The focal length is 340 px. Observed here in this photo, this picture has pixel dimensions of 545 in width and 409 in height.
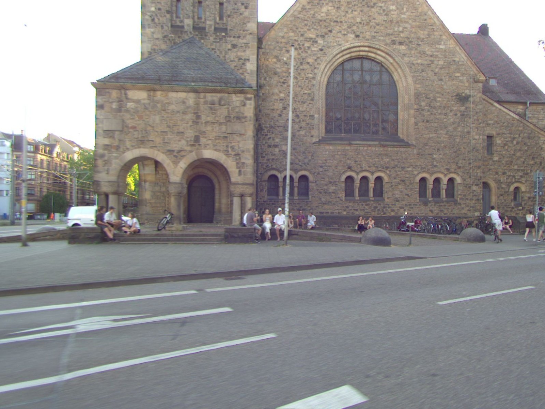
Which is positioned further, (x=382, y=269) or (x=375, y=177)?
(x=375, y=177)

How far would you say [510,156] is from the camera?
80.0 feet

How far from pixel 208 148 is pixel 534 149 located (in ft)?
80.7

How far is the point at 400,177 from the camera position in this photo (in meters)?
23.1

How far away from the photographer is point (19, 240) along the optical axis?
42.9 ft

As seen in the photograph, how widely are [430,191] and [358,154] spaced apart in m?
5.94

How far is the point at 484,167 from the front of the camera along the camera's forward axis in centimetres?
2432

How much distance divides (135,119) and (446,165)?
19993mm

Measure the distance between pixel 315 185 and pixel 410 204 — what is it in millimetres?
6852

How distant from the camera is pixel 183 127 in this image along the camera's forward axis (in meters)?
15.4

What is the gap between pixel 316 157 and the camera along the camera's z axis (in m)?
22.8

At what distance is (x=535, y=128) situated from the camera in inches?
965

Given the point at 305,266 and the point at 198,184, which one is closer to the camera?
the point at 305,266

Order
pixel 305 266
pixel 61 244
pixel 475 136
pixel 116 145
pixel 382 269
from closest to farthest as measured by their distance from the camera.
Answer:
pixel 382 269
pixel 305 266
pixel 61 244
pixel 116 145
pixel 475 136

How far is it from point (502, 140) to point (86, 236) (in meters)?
27.5

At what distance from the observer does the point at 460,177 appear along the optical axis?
76.1 ft

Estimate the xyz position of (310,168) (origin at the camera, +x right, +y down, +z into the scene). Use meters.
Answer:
(2.57, -2.35, 22.71)

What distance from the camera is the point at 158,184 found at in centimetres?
2067

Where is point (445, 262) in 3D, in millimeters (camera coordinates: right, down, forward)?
(5140, 1670, 9661)

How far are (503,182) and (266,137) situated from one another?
18120 millimetres

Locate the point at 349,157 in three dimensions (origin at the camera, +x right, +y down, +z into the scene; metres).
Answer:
(5.35, -3.11, 22.90)

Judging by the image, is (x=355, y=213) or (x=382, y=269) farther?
(x=355, y=213)

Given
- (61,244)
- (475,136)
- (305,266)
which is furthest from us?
(475,136)
